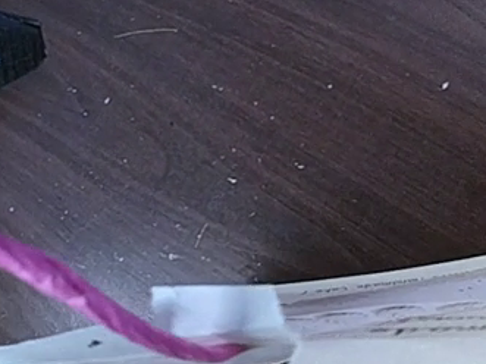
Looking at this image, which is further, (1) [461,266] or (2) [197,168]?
(2) [197,168]

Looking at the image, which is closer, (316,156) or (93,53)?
(316,156)

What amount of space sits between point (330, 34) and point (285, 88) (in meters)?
0.051

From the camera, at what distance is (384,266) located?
1.024ft

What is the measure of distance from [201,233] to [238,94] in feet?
0.334

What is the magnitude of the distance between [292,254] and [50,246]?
0.633ft

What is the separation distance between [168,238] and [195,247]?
0.022 metres

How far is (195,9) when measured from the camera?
0.367 metres

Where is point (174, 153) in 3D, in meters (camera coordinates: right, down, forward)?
(-0.050, -0.021, 0.358)

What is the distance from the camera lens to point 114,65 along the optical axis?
38.0 centimetres

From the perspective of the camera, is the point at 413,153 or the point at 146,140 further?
the point at 146,140

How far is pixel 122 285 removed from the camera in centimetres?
35.8

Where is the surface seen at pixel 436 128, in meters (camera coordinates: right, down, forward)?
(0.128, -0.034, 0.312)

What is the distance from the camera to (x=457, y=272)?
0.975 feet

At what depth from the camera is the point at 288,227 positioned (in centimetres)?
33.1

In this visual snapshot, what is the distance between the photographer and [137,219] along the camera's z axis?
0.360 meters

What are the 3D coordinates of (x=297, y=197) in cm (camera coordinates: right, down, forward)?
(3.6, 1.0, 33.2)

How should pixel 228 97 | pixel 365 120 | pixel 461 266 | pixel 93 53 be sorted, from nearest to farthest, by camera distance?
pixel 461 266, pixel 365 120, pixel 228 97, pixel 93 53

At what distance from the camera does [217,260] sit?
34.2 centimetres

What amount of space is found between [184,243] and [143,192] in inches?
1.92

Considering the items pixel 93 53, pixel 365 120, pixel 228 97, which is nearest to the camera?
pixel 365 120

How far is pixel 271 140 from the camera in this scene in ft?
1.118

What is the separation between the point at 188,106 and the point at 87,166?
0.094m
